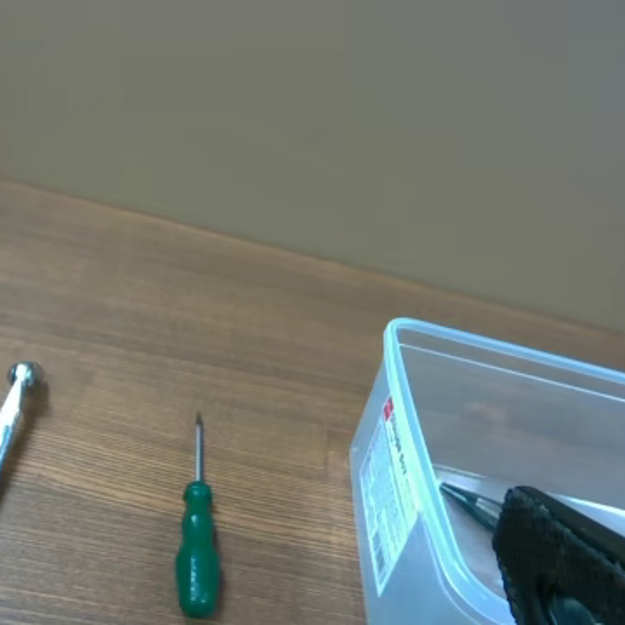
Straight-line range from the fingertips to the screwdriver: 18.5 cm.
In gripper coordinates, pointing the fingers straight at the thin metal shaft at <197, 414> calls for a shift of 2.6 cm to the left and 14.7 cm down.
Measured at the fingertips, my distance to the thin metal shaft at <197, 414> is 27.3 cm.
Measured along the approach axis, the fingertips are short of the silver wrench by 21.2 cm.
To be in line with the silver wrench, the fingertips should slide 12.6 cm to the left.
